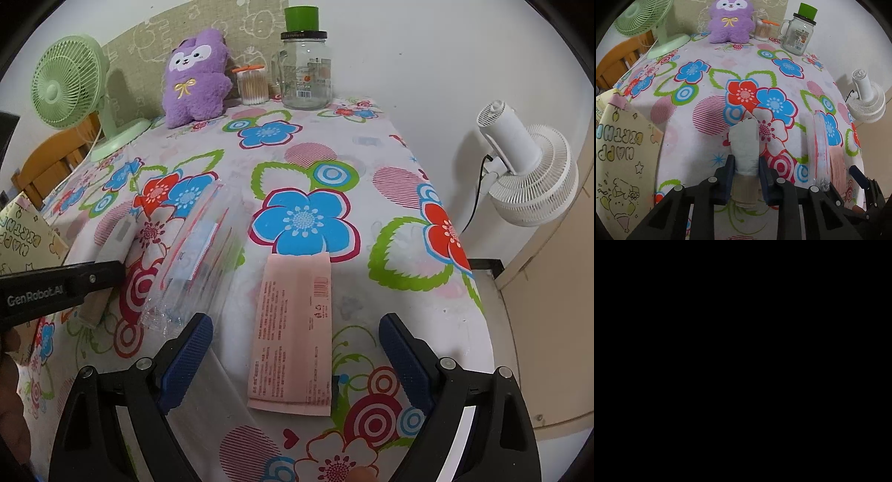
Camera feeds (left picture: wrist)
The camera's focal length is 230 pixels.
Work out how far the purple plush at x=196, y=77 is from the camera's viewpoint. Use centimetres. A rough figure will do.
28 centimetres.

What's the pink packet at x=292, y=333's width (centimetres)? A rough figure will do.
4 centimetres.

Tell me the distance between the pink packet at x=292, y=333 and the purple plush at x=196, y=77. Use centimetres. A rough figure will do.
42 centimetres.

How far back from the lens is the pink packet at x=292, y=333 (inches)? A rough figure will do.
4 inches.

